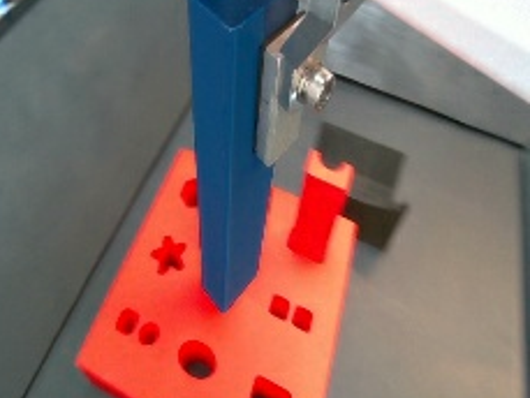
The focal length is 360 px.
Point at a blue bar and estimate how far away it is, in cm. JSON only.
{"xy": [239, 8], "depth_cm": 11.3}
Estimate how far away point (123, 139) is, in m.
0.495
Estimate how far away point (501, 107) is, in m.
0.549
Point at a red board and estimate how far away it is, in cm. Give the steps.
Location: (246, 385)
Opposite edges: (123, 266), (330, 364)
Span in pixels = sqrt((330 - 123)^2 + (364 - 266)^2) = 229 px
Actual span: about 23.0 cm
Distance = focal length * actual span / span in pixels = 360 * 23.0 / 229 = 36.2 cm
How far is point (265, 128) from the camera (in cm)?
13.6
